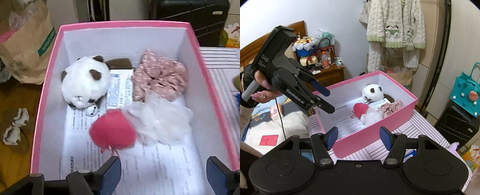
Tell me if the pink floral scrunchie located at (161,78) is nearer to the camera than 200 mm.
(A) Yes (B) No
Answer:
(B)
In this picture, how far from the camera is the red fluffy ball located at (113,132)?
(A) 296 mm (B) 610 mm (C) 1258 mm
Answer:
(A)
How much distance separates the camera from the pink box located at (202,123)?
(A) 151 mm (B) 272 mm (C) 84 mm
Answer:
(B)
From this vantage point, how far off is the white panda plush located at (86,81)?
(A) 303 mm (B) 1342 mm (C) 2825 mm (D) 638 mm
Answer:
(A)
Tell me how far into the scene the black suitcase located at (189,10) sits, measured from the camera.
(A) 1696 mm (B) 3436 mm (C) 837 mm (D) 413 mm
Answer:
(C)
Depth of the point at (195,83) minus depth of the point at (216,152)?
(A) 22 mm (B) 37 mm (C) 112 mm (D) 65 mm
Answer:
(D)
